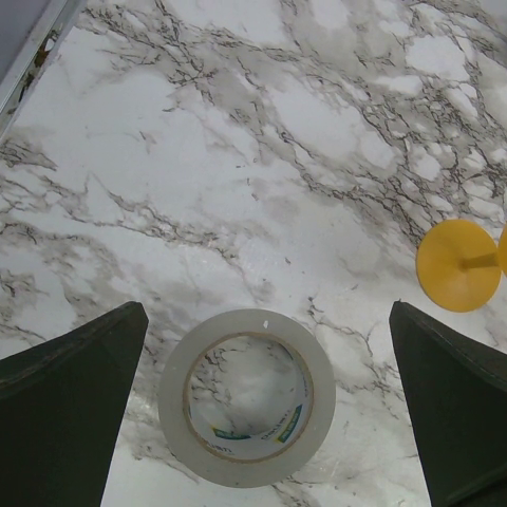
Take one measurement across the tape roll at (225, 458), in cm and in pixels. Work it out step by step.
Actual size ≈ 10.8 cm
Edge pixels: (158, 398), (335, 398)
Apparent size = 335 − 158 = 177 px
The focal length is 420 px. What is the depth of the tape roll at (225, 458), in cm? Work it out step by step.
Depth = focal length × actual size ÷ apparent size = 420 × 10.8 ÷ 177 = 25.6 cm
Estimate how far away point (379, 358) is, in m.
0.316
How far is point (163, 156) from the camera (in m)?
0.306
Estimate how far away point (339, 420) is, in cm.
30.7
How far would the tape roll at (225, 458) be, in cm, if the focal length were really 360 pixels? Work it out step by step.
Depth = focal length × actual size ÷ apparent size = 360 × 10.8 ÷ 177 = 22.0 cm
